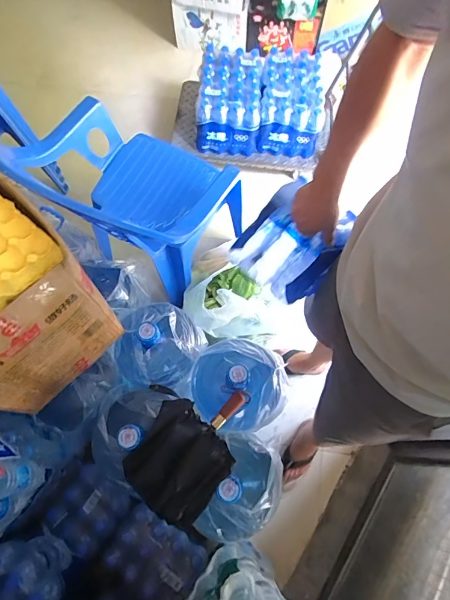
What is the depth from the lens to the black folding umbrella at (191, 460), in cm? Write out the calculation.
Edges: (239, 391), (155, 514)
Physical span parallel to the image plane ≈ 36.3 cm
Apparent span = √((239 - 155)² + (514 - 391)²) = 149 px
Focal length ≈ 370 px
Distance from the camera = focal length · physical span / apparent span = 370 · 36.3 / 149 = 90.1 cm
